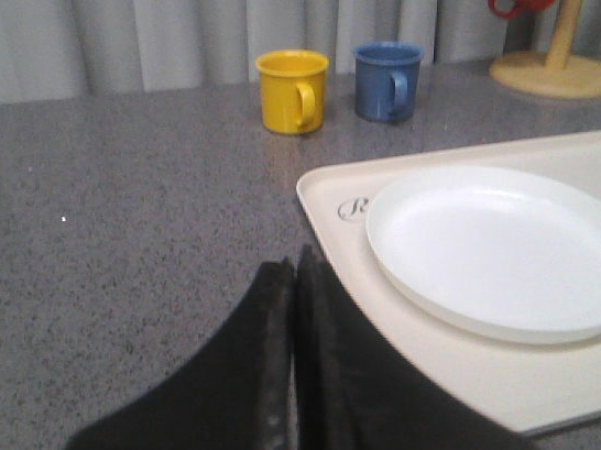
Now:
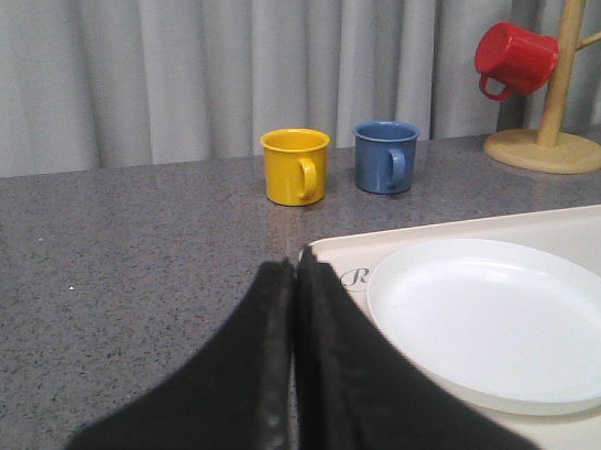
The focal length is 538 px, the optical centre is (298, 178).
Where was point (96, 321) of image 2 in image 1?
[90, 252]
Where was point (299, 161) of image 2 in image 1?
[297, 86]
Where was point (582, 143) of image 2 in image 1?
[592, 66]
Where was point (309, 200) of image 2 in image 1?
[307, 128]
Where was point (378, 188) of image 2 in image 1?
[378, 115]
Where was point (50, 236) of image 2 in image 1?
[39, 165]
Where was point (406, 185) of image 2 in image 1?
[408, 112]
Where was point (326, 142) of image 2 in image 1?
[325, 65]
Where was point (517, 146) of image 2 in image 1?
[524, 70]
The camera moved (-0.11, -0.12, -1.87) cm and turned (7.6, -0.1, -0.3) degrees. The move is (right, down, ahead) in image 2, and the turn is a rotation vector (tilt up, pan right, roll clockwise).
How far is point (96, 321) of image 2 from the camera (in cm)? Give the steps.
Match in image 1: (90, 252)
Lens distortion: small
Corrected for the turn = (90, 252) rotated by (-7.6, 0.1, 0.3) degrees = (85, 325)
Shift in x = 85 - 96 = -11 px
Pixels from centre = 85 - 298 = -213 px
Depth = (focal length * move right - pixels from centre * move ahead) / shift = (538 * (-0.11) - (-213) * (-1.87)) / (-11) = (-59.18 - 398.31) / (-11) = -457.49 / (-11) = 41.6 cm
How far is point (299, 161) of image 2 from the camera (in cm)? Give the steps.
Match in image 1: (297, 86)
Lens distortion: small
Corrected for the turn = (297, 86) rotated by (-7.6, 0.1, 0.3) degrees = (298, 158)
Shift in y = 158 - 161 = -3 px, too small to triangulate
Estimated depth ≈ 57.0 cm
